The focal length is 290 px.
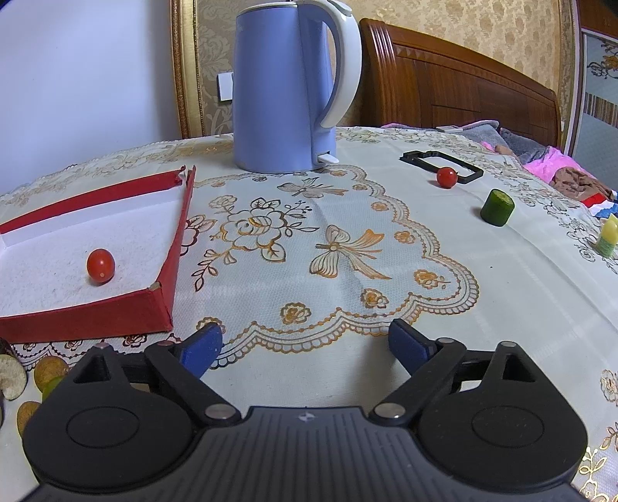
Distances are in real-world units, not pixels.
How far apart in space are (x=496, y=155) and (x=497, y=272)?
18.08 inches

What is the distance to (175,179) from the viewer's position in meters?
0.279

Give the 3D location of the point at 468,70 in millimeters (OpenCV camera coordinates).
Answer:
(721, -833, 930)

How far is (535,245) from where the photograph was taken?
9.07 inches

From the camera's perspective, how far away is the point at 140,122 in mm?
749

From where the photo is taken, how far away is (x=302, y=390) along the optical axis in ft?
0.431

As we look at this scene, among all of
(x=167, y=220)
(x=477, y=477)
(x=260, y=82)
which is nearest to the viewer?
(x=477, y=477)

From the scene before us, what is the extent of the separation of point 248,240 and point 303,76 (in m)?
0.215

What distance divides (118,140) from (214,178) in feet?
2.264

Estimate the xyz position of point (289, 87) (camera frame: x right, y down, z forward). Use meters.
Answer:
(-0.020, -0.202, 0.300)

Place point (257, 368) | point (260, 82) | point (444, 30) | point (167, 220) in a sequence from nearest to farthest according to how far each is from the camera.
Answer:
point (257, 368), point (167, 220), point (260, 82), point (444, 30)

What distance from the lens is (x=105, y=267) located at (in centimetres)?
18.3

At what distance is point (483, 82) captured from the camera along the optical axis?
3.207 feet

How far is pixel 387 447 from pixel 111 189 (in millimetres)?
338

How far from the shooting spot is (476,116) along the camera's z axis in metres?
1.031

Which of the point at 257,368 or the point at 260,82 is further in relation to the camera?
the point at 260,82

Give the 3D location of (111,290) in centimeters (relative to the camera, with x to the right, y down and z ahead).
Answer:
(-14.9, 2.5, 18.4)

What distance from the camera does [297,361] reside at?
14.6 cm

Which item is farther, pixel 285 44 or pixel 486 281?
pixel 285 44

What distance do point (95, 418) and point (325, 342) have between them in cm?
12.6

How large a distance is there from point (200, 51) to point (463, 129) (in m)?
1.004

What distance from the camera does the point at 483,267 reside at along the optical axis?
8.03 inches

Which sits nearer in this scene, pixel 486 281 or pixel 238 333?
pixel 238 333
